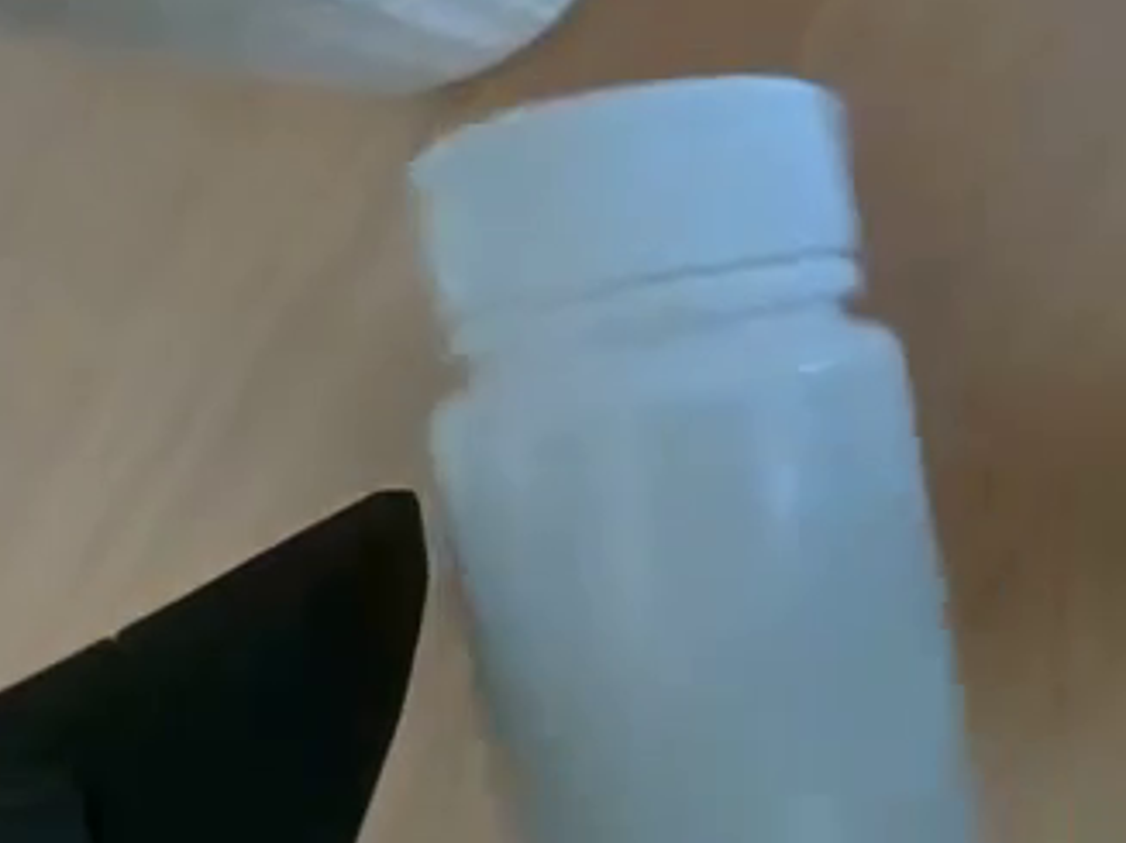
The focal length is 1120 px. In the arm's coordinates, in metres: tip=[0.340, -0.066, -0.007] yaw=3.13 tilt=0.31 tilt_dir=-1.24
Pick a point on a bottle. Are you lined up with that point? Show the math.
Bottle: pixel (683, 504)
Spot straight below the gripper: (800, 517)
Gap right in the image: about -0.008 m
Gap up in the image: about 0.008 m
Image right, in the arm's axes = (cos(yaw), sin(yaw)) = (cos(3.13), sin(3.13)) = (-1.000, 0.012)
Image up, in the arm's axes = (-sin(yaw), cos(yaw)) = (-0.012, -1.000)
Move = gap right * image right + gap up * image up = -0.008 * (-1.000, 0.012) + 0.008 * (-0.012, -1.000) = (0.008, -0.008) m
Goal = tip + move = (0.340, -0.066) + (0.008, -0.008) = (0.348, -0.074) m
Distance to move = sqrt(0.008^2 + (-0.008)^2) = 0.011 m
Lined up (within 0.02 m)? 0.011 < 0.02, so yes
